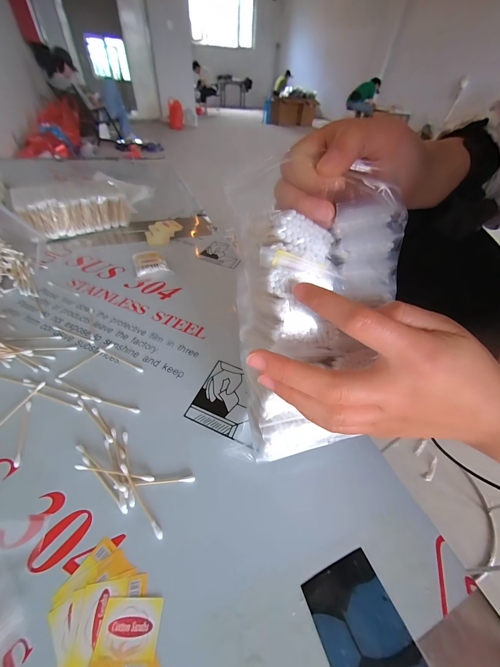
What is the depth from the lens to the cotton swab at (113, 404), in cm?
28.5
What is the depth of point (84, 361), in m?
0.33
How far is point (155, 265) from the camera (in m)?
0.47
